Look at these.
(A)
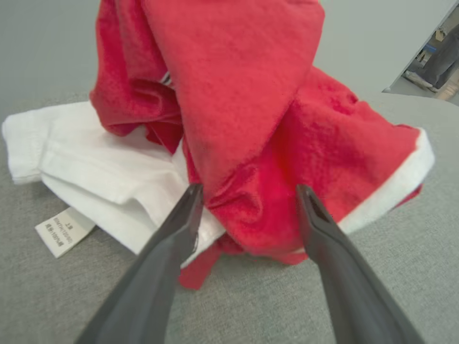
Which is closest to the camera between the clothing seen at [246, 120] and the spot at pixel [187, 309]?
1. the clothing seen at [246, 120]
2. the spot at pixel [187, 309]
1.
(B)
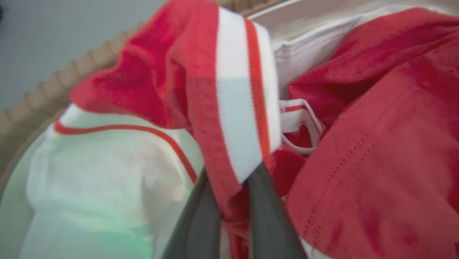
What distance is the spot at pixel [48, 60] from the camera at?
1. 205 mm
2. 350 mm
1.
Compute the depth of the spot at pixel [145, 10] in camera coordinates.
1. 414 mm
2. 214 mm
2.
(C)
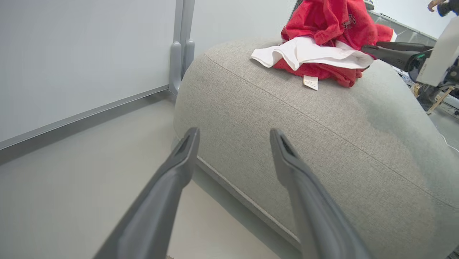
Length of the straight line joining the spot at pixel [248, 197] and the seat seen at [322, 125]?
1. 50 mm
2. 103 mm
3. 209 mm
3.
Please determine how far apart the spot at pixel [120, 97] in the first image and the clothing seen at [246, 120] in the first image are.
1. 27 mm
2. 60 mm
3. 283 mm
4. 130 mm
2.
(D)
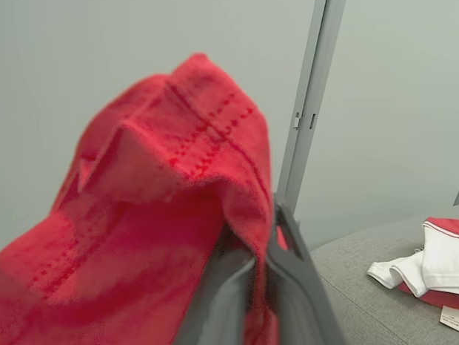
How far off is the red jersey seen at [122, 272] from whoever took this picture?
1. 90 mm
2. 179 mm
1.
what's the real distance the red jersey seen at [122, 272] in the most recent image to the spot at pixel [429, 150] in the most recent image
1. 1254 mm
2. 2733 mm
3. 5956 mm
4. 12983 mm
1.
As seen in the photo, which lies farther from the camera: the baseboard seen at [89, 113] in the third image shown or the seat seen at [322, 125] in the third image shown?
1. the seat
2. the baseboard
2.
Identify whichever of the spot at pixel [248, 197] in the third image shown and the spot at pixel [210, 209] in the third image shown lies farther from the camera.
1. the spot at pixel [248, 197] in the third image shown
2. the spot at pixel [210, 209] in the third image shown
2.
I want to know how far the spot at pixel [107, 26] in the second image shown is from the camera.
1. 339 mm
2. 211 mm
2.
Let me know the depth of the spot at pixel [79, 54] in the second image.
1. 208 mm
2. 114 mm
1.
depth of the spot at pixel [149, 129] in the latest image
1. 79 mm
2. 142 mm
1.
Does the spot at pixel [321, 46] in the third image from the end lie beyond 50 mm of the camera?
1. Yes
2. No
1.
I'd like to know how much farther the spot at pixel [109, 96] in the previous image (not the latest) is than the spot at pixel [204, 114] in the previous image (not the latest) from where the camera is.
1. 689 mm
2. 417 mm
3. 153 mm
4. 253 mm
3.
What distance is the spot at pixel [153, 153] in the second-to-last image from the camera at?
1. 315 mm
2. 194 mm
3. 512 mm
3.
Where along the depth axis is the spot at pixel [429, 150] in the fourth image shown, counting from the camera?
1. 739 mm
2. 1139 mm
2.
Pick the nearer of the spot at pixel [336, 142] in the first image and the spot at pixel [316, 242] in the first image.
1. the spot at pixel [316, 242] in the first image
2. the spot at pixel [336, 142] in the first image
1.
